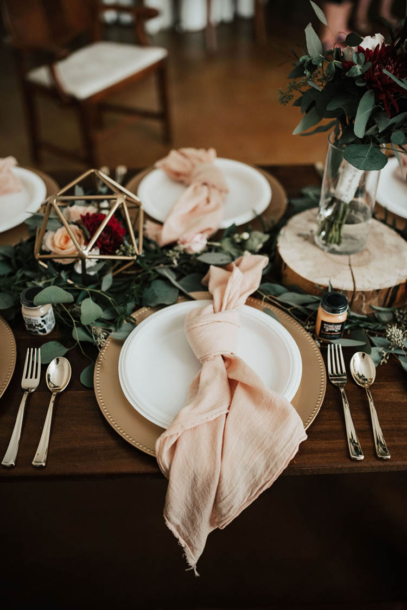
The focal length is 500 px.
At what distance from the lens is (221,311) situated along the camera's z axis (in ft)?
3.13

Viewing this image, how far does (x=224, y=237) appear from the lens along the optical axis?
3.85 ft

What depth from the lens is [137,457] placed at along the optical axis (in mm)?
803

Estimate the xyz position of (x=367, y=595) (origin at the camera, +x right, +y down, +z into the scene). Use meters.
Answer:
(0.39, 0.69, 1.18)

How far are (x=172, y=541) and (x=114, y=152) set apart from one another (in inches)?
91.4

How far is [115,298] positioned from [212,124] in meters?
2.41

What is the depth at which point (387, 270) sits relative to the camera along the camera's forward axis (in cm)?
107

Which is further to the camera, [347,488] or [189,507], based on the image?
[347,488]

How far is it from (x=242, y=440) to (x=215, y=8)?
435cm

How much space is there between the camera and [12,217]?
49.9 inches

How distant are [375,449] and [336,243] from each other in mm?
478

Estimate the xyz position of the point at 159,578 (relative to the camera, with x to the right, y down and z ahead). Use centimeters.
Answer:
(-11, 66, 121)

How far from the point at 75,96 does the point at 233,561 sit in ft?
6.63

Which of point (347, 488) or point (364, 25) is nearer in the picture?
point (347, 488)

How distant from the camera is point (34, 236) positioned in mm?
1180

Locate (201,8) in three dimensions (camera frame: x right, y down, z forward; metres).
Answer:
(-0.02, -2.43, 4.07)

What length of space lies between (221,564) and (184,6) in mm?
4173

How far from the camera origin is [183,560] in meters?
1.23

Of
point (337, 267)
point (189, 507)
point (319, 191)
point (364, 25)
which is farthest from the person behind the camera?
point (364, 25)

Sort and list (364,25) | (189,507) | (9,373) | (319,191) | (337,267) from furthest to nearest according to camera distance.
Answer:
1. (364,25)
2. (319,191)
3. (337,267)
4. (9,373)
5. (189,507)

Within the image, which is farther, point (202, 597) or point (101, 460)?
point (202, 597)

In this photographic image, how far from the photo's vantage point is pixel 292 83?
0.93 metres

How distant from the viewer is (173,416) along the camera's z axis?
2.70 ft
